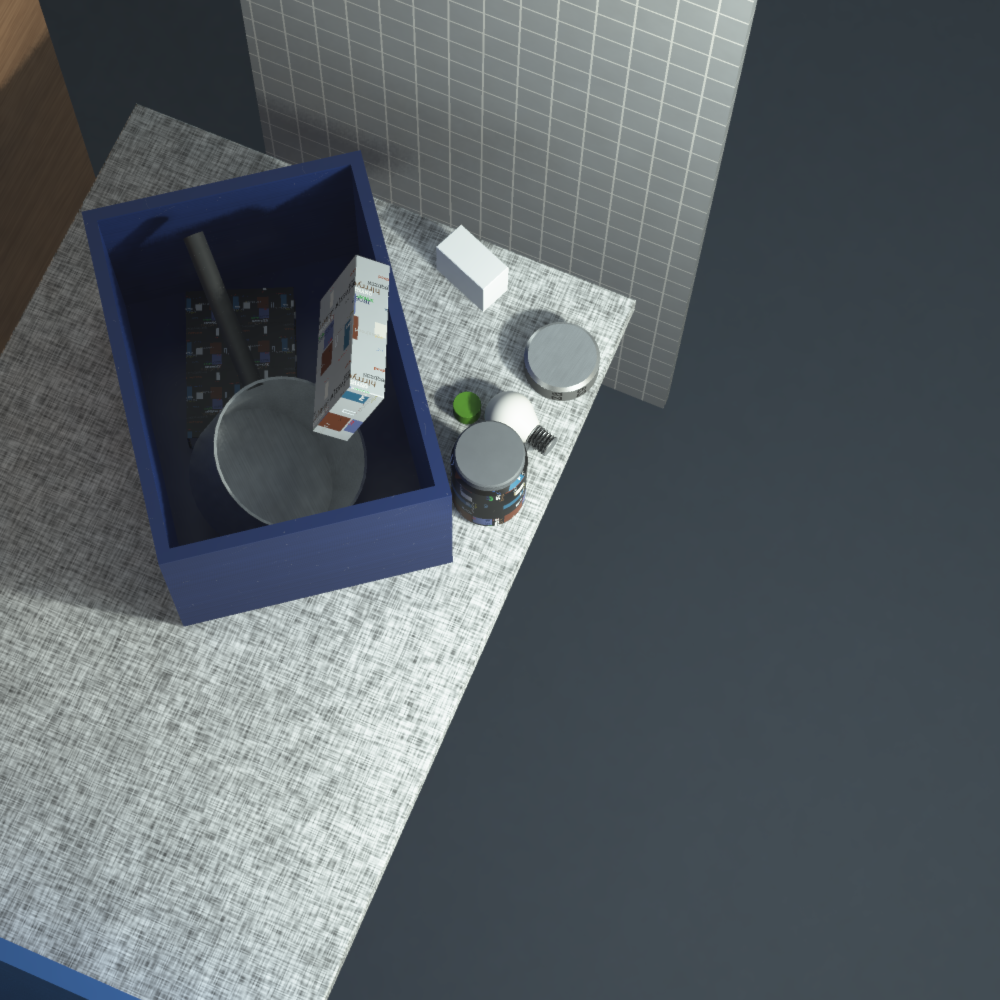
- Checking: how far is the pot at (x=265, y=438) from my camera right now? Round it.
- Around 8 ft.
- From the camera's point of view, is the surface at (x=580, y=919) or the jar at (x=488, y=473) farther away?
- My answer is the surface at (x=580, y=919).
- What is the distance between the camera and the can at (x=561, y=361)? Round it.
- 8 ft from the camera.
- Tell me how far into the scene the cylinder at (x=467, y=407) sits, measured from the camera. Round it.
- It's 8 ft away.
